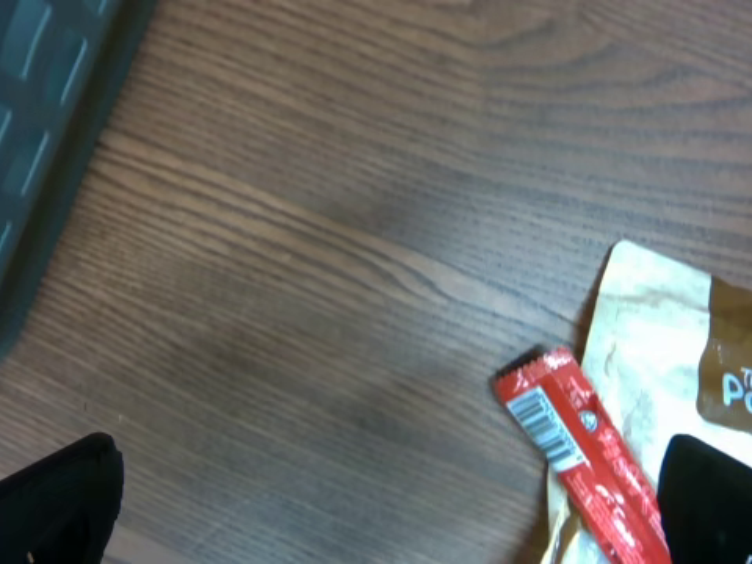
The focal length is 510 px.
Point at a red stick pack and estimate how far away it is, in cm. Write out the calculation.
Position in the image: (580, 455)
Edges: (560, 484), (625, 445)
Span in the image = √((625 − 560)² + (484 − 445)²) = 76 px
Actual span ≈ 2.9 cm
Depth = focal length × actual span ÷ span in the image = 510 × 2.9 ÷ 76 = 19.5 cm
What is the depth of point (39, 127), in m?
0.176
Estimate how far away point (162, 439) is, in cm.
22.2
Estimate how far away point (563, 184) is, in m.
0.224
